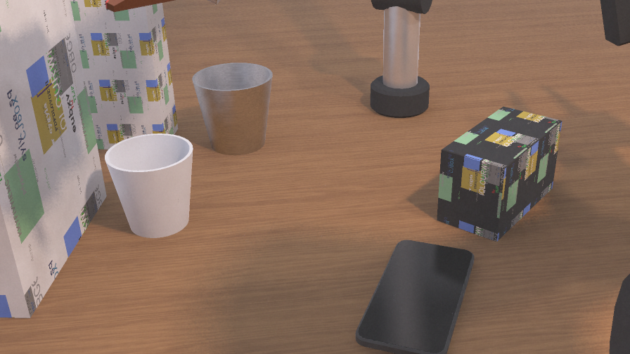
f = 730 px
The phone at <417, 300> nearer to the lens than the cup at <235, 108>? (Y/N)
Y
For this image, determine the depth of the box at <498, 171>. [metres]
0.637
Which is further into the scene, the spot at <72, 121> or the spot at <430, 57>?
spot at <430, 57>
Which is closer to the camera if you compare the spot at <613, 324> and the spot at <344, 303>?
spot at <613, 324>
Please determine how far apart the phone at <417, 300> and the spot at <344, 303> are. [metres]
0.059
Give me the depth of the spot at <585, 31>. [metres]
1.213
